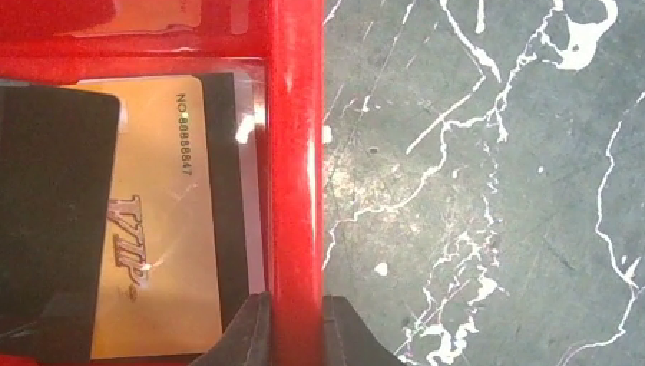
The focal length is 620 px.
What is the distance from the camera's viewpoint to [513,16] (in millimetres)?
211

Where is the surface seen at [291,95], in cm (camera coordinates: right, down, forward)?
(-0.6, -1.6, 12.0)

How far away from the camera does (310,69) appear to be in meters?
0.120

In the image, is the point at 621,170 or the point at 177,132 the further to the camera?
the point at 621,170

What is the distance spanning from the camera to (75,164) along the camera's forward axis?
18.7 cm

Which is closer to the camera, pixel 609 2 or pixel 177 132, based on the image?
pixel 177 132

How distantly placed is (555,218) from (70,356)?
0.167 m

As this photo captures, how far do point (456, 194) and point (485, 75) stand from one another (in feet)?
0.133

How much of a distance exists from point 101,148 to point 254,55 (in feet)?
0.178

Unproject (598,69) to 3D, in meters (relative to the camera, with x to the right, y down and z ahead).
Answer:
(0.093, -0.038, 0.215)

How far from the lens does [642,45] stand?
0.216 meters

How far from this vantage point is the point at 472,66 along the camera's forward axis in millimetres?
210

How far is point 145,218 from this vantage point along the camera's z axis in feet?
0.623

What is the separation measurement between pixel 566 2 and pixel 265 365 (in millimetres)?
167

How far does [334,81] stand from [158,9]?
0.080m

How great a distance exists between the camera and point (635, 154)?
21.7 centimetres

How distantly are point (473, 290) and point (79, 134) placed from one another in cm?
13.7

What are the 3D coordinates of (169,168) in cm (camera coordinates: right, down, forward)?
(-4.7, -0.4, 19.0)

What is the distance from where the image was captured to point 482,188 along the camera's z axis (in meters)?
0.211

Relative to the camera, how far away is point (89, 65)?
0.186m

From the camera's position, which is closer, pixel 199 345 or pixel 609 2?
pixel 199 345
